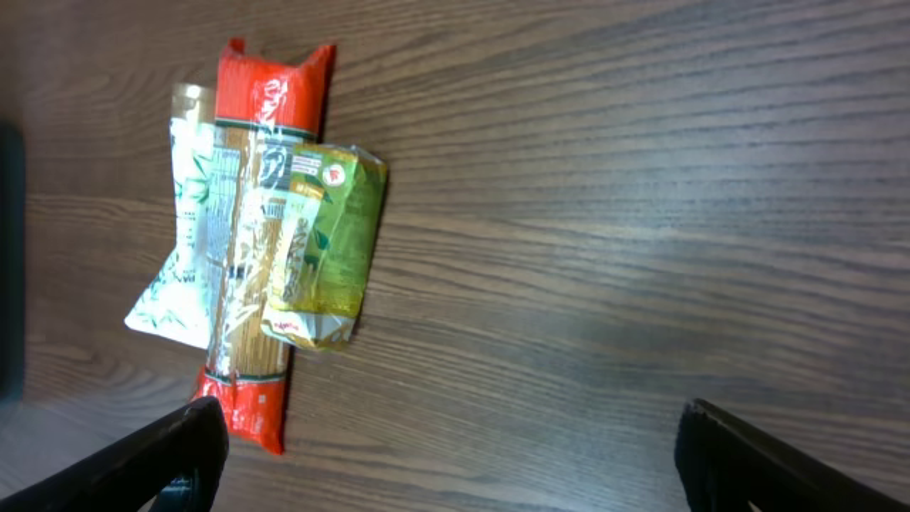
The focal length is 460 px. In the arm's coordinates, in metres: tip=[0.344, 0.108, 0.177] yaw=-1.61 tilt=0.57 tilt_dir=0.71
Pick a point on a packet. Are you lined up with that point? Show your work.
Packet: pixel (320, 265)
Going straight down, the gripper lands at: (582, 309)
Offset right in the image ≈ -0.160 m
Offset up in the image ≈ 0.023 m
Image right, in the arm's axes = (cos(yaw), sin(yaw)) = (cos(-1.61), sin(-1.61)) = (-0.039, -0.999)
Image up, in the arm's axes = (-sin(yaw), cos(yaw)) = (0.999, -0.039)
Move = offset right × image right + offset up × image up = -0.160 × (-0.039, -0.999) + 0.023 × (0.999, -0.039) = (0.029, 0.159) m
Target = tip + move = (0.344, 0.108) + (0.029, 0.159) = (0.373, 0.267) m
Length of the move = √(0.029² + 0.159²) = 0.162 m
Lined up (within 0.02 m)? 0.162 ≥ 0.02, so no
